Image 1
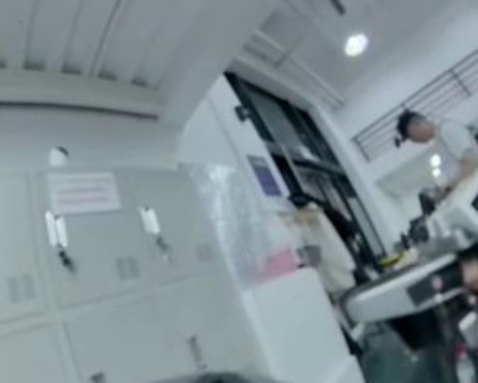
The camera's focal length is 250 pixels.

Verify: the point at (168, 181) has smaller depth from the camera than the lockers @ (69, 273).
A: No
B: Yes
A

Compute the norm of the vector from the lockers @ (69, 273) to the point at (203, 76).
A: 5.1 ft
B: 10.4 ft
A

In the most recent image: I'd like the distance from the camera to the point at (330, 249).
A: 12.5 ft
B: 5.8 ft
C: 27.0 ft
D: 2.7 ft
B

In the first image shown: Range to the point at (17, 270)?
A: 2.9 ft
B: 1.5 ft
B

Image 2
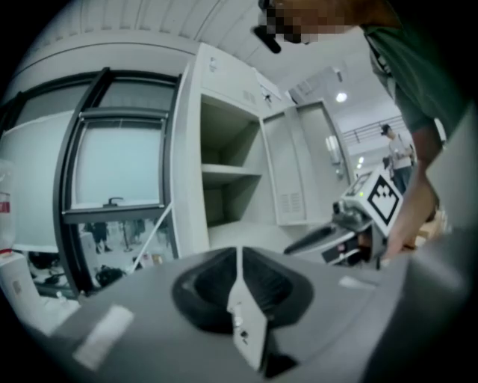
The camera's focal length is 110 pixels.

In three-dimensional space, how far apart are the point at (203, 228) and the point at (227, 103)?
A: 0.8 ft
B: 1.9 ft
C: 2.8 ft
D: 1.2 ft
D

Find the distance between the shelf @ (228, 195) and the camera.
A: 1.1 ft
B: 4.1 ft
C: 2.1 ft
C

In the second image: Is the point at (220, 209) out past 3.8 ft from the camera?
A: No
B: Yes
A

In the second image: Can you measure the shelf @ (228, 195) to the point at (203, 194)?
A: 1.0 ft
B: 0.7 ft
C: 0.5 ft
C

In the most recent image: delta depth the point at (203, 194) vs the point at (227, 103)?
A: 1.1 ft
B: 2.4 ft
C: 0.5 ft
A

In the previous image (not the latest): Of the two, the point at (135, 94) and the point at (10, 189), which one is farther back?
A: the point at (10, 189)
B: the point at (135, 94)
B

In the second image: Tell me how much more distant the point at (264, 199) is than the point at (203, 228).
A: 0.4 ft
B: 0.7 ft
B

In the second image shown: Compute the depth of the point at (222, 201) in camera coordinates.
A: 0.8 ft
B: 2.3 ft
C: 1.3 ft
B

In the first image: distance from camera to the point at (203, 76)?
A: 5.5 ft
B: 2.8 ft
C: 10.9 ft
A

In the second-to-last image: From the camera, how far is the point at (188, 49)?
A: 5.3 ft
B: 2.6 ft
A

